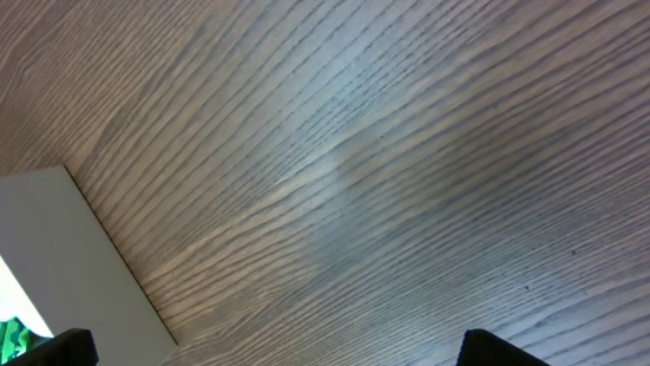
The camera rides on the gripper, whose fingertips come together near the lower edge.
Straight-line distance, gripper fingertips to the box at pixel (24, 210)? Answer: 25.9 centimeters
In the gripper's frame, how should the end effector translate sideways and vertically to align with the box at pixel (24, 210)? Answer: left: 18.2 centimeters, down: 4.4 centimeters
